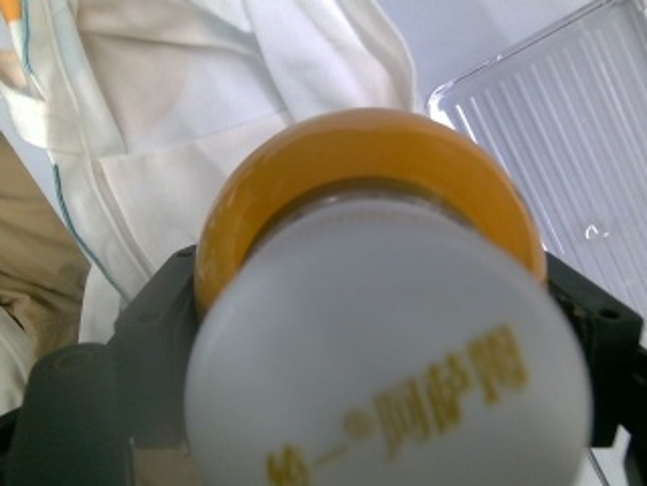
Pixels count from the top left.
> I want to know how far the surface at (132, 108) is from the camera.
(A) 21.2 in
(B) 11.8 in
B
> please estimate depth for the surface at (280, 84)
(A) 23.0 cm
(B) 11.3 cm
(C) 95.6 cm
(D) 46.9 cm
A
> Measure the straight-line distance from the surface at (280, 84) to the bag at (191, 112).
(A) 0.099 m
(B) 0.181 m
A
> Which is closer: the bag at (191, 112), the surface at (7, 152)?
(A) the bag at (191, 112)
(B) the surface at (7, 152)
A
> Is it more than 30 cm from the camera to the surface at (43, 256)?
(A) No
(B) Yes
B
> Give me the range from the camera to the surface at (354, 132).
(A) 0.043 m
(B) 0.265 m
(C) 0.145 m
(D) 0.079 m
D
